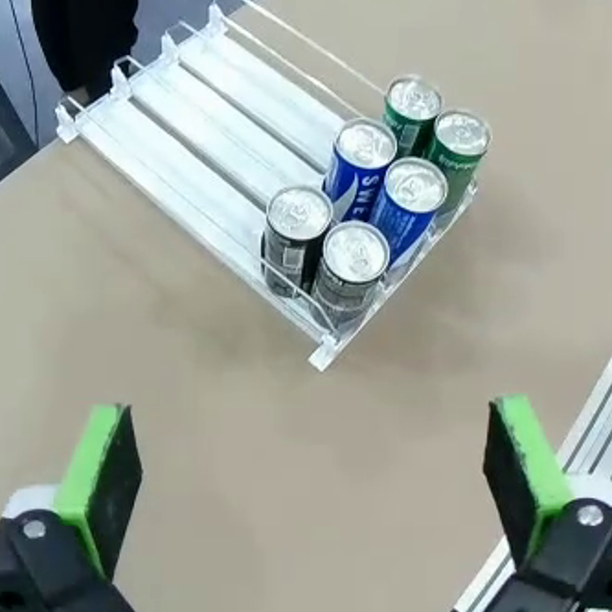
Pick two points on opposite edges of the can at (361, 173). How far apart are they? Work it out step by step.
Physical span ~ 4.6 cm
Opposite edges: (331, 160), (382, 182)
Apparent span = sqrt((382 - 331)**2 + (182 - 160)**2) = 56 px
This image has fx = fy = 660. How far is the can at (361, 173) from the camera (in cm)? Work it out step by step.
Distance from the camera = focal length * physical span / apparent span = 660 * 4.6 / 56 = 54.2 cm
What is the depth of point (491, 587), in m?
0.59
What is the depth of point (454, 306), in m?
0.63
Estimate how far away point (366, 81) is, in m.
0.76
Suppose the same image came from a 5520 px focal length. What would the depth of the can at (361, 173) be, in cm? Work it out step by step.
Distance from the camera = focal length * physical span / apparent span = 5520 * 4.6 / 56 = 453.4 cm
